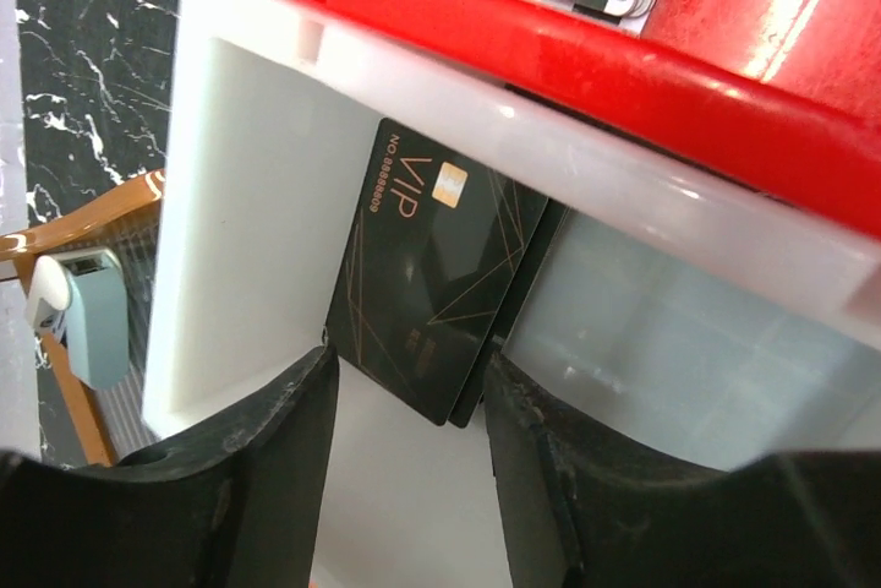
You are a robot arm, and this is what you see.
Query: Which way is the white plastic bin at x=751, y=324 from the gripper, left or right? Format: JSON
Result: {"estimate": "right"}
